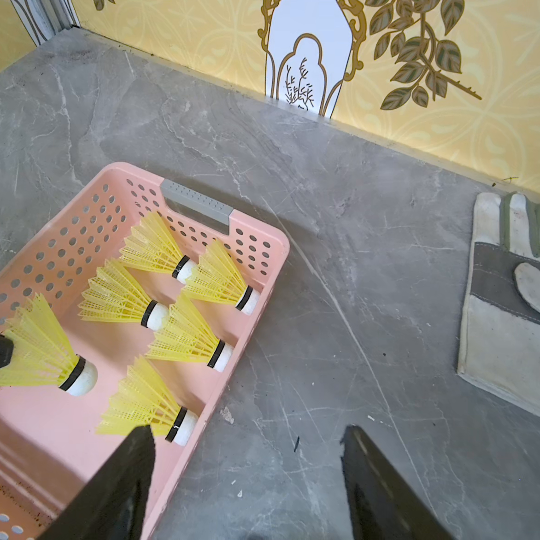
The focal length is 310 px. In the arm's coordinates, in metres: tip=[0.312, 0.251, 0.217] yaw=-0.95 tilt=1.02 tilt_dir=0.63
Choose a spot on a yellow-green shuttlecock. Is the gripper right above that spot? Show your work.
Yellow-green shuttlecock: at (44, 362)
Going straight down, the gripper lands at: (244, 463)
Gap right in the picture ≈ -0.134 m
Gap up in the picture ≈ 0.050 m
Picture right, in the arm's axes = (cos(yaw), sin(yaw)) = (cos(-0.95), sin(-0.95)) = (0.582, -0.813)
Picture up, in the arm's axes = (-sin(yaw), cos(yaw)) = (0.813, 0.582)
Move = gap right * picture right + gap up * picture up = -0.134 * (0.582, -0.813) + 0.050 * (0.813, 0.582) = (-0.037, 0.138) m
New position = tip + move = (0.312, 0.251) + (-0.037, 0.138) = (0.275, 0.389) m
Length of the move = sqrt((-0.037)^2 + 0.138^2) = 0.143 m
Lined up (within 0.02 m)? 0.143 >= 0.02, so no
